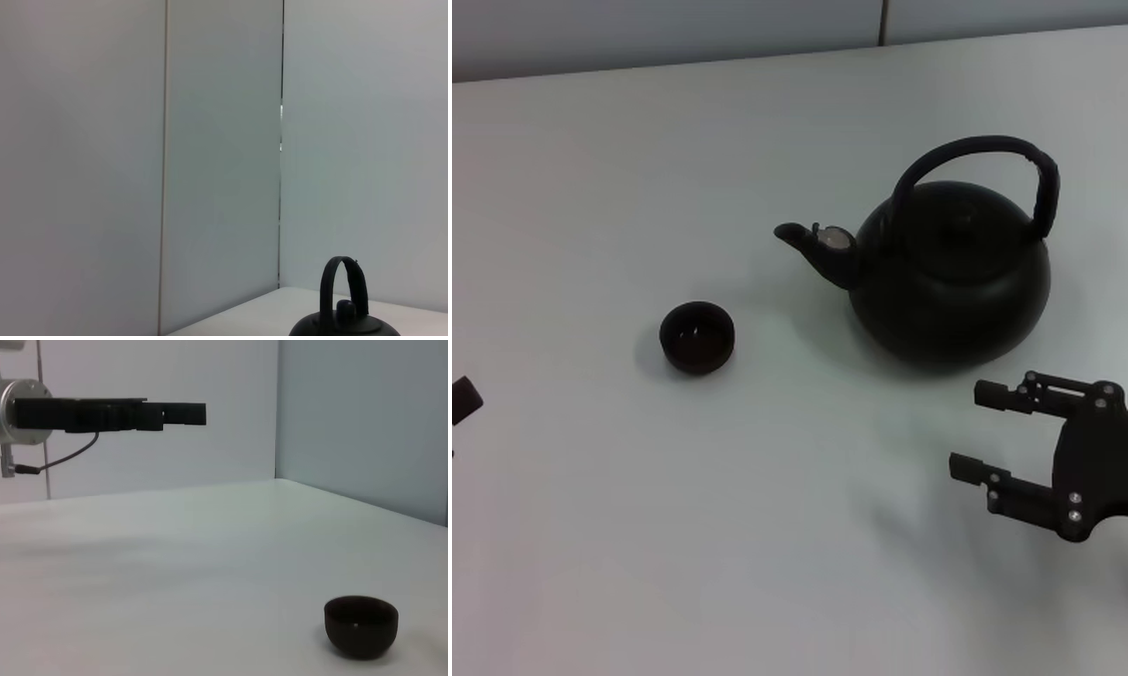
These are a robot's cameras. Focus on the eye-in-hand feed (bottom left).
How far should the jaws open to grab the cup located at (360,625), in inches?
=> That'd be about 1.9 inches.
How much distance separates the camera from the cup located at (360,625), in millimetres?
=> 356 millimetres or so.
